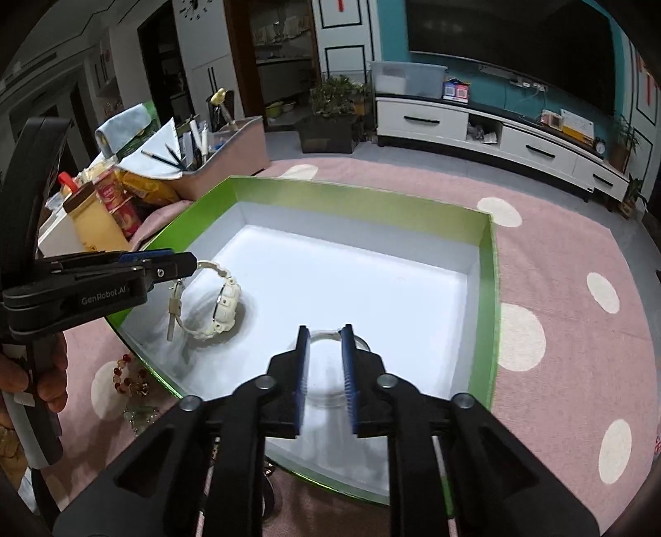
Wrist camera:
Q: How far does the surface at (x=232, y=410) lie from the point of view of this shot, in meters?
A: 0.063 m.
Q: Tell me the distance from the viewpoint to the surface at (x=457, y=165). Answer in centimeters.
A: 137.6 cm.
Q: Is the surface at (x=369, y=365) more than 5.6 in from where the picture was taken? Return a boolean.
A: False
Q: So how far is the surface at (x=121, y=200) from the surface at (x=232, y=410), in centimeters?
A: 45.2 cm.
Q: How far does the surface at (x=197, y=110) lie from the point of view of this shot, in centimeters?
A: 231.8 cm.
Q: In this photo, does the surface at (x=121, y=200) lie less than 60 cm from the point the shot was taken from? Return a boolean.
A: True
